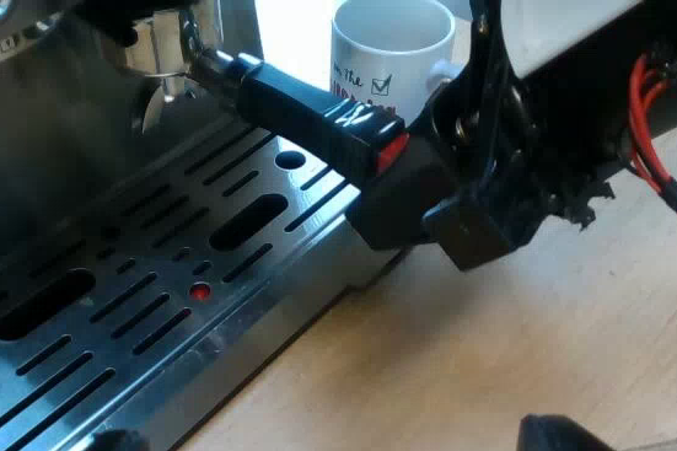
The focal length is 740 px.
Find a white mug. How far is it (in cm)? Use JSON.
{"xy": [366, 73], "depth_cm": 47.6}
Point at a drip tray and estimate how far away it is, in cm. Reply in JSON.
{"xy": [134, 318], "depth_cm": 36.9}
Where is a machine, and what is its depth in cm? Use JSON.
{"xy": [143, 205], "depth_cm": 42.3}
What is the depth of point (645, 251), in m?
0.484
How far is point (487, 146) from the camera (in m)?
0.212
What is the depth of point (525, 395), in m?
0.409
